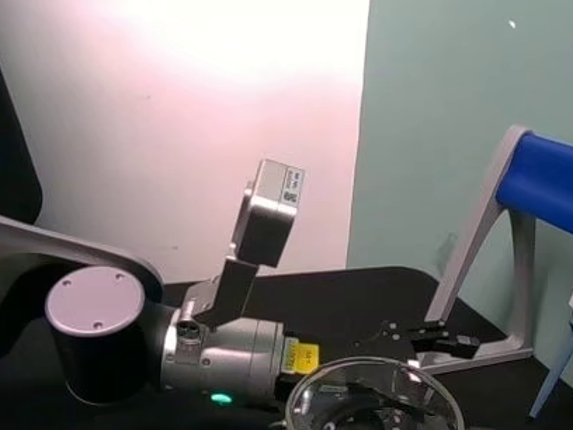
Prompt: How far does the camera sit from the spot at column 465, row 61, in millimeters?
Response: roughly 758 mm

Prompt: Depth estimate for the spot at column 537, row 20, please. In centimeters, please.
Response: roughly 62.6 cm

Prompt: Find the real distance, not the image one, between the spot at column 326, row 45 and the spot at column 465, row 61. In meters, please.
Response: roughly 0.338 m

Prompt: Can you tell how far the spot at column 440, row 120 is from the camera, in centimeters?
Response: roughly 82.3 cm

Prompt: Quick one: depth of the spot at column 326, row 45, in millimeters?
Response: roughly 1033 mm

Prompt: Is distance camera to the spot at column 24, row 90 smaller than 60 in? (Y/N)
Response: Y

